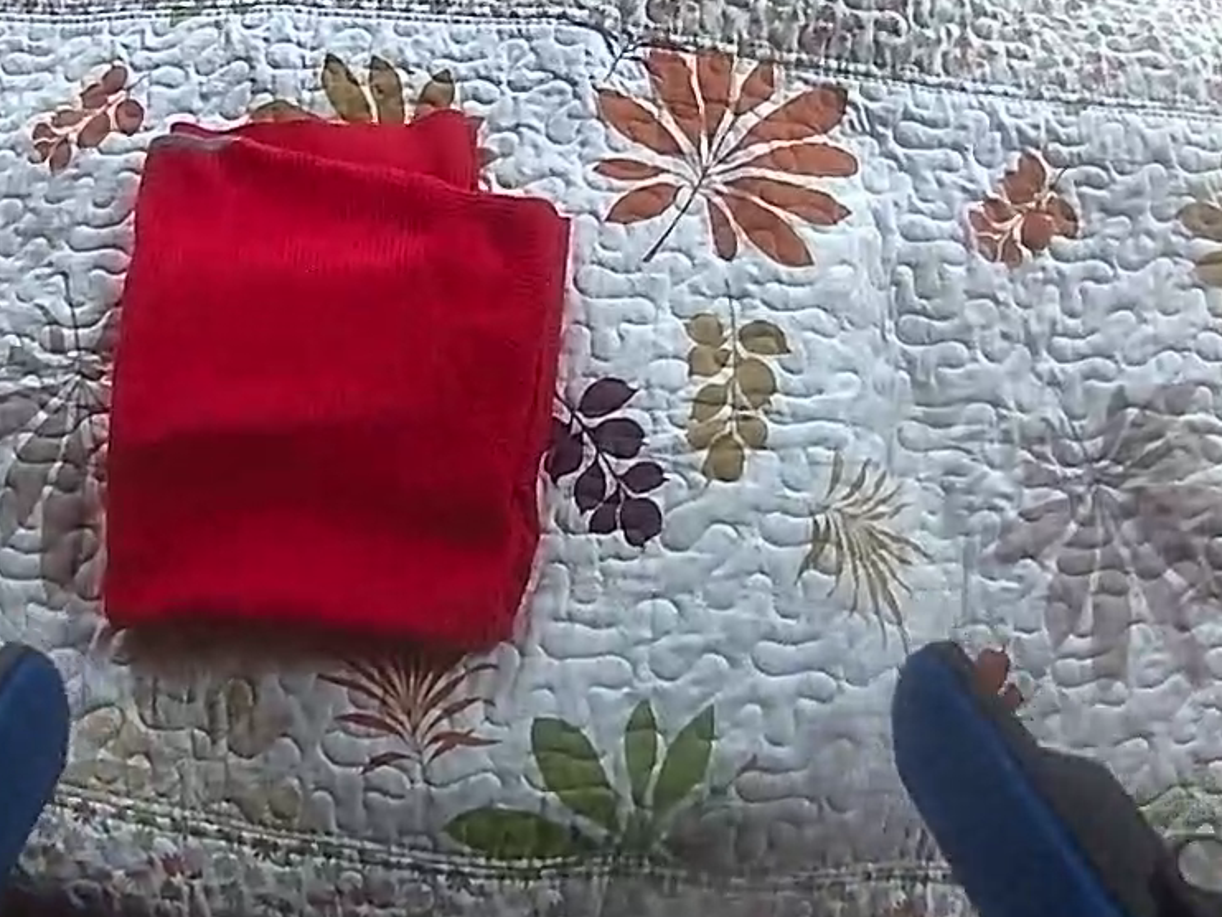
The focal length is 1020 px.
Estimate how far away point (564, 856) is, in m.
0.534
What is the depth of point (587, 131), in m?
0.639
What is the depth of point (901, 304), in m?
0.593
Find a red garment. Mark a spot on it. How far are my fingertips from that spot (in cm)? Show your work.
Where the fingertips would meet: pixel (496, 667), depth: about 12.9 cm
Red garment: pixel (333, 371), depth: about 57.1 cm
Ahead = object depth - fingertip depth = 57.1 - 12.9 = 44.2 cm
Right of the fingertips: about -8.8 cm
Down from the fingertips: about -4.5 cm
Total distance = sqrt(ahead^2 + right^2 + down^2) = sqrt(44.2^2 + (-8.8)^2 + (-4.5)^2) = 45.3 cm
